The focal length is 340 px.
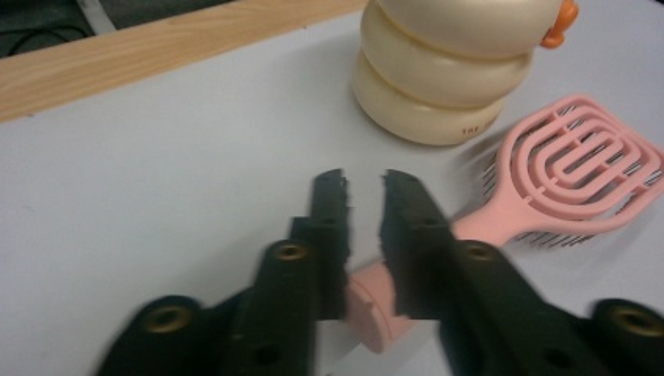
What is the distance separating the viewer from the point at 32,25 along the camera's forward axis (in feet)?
4.013

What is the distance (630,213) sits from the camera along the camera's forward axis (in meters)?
0.165

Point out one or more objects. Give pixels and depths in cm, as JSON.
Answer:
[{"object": "cream ringed cup", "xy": [447, 71], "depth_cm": 17.2}, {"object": "pink hairbrush", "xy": [578, 165], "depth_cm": 18.4}]

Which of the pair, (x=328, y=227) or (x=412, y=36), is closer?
(x=328, y=227)

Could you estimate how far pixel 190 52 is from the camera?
0.904 feet

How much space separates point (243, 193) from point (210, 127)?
0.054 meters

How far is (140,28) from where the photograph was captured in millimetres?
288

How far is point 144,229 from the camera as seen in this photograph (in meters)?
0.166

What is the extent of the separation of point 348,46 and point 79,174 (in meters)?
0.205

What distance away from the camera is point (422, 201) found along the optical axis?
9.2 centimetres

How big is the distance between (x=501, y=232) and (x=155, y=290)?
0.530 ft

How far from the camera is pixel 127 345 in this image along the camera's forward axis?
0.179ft

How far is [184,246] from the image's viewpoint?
0.164m

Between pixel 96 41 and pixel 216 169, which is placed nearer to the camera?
pixel 216 169

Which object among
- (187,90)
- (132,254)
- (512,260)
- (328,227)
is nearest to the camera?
(328,227)

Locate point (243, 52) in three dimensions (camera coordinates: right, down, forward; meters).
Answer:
(-0.066, -0.102, 0.254)

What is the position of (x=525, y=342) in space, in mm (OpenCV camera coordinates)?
(29, 23, 51)

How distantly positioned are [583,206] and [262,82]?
0.673 feet
